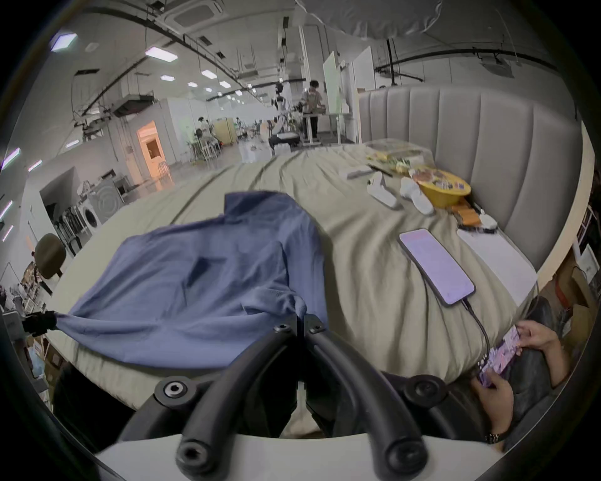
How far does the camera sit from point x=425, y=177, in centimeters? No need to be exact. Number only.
38
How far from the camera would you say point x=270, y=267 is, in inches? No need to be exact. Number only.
11
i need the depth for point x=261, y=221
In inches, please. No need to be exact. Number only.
15
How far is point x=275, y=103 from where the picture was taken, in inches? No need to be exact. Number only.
123
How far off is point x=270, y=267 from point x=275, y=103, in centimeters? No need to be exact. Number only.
418
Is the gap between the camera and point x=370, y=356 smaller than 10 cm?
no
